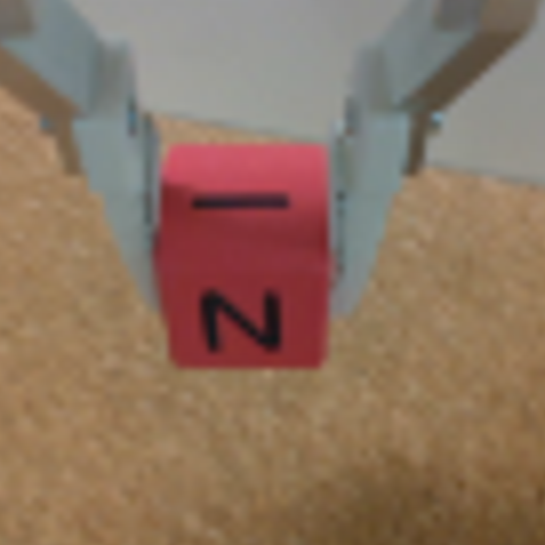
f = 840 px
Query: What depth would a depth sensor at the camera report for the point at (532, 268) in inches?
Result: ~12.9 in
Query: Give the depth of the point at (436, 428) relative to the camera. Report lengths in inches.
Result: ~11.2 in
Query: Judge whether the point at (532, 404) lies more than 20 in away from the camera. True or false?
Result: False
